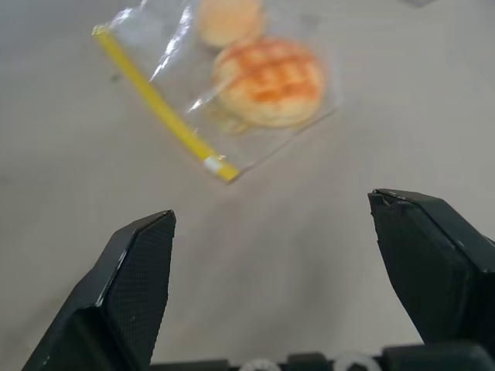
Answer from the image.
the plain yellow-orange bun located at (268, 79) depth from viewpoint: 21.2 cm
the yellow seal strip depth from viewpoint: 19.6 cm
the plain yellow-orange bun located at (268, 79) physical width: 8.2 cm
